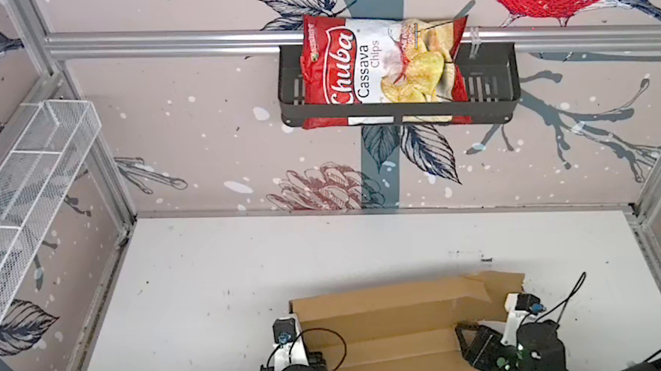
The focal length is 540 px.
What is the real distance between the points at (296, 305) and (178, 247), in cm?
46.1
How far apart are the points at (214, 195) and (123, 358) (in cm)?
42.4
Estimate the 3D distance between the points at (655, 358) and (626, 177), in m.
0.751
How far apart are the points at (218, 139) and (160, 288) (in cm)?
33.1
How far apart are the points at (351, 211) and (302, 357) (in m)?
0.523
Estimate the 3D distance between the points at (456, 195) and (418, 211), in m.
0.095
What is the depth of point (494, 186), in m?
1.229
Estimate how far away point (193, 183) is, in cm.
121.6
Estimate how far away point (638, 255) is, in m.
1.161
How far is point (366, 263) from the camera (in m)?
1.136
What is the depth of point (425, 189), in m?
1.234
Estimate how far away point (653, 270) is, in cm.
115.3
